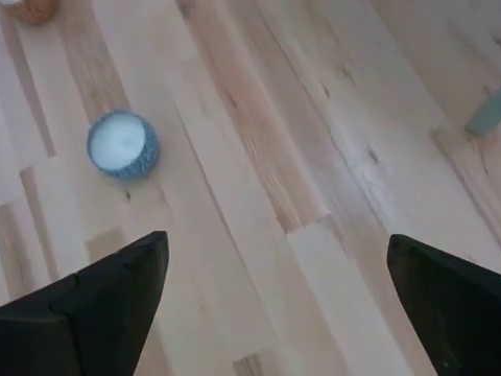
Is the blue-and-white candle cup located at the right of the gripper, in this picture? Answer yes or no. No.
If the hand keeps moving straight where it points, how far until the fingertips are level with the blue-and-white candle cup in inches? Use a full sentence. The fingertips would draw even with the blue-and-white candle cup after a forward move of 8.1 in.
